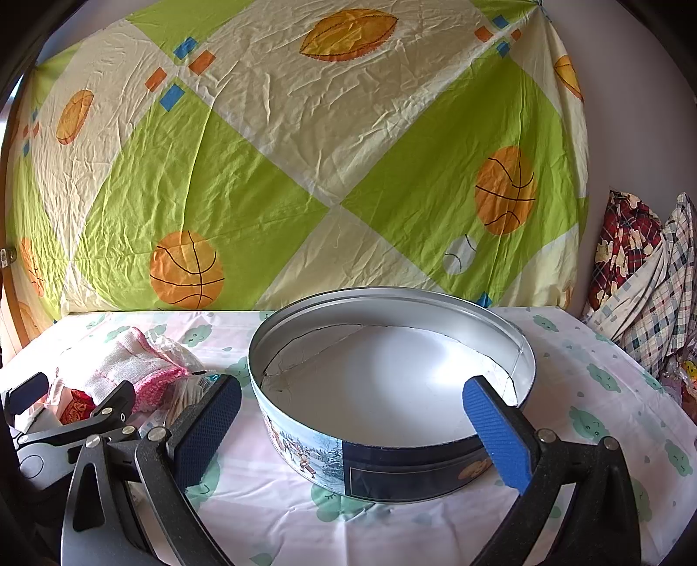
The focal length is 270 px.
Depth reading at the spot at pixel (441, 370)? Reply in plain English.
Answer:
The photo places the spot at pixel (441, 370) at a depth of 28.8 cm.
I want the depth gap: how far behind the round cookie tin at (392, 462) is the spot at pixel (285, 333)? Reply in plain English.
Answer:
The additional distance from the camera to the spot at pixel (285, 333), beyond the round cookie tin at (392, 462), is 17.9 cm.
How far is the round cookie tin at (392, 462) located from the spot at pixel (441, 370)? Reply in plain English.
Answer:
The spot at pixel (441, 370) lies at a distance from the round cookie tin at (392, 462) of about 17.9 cm.
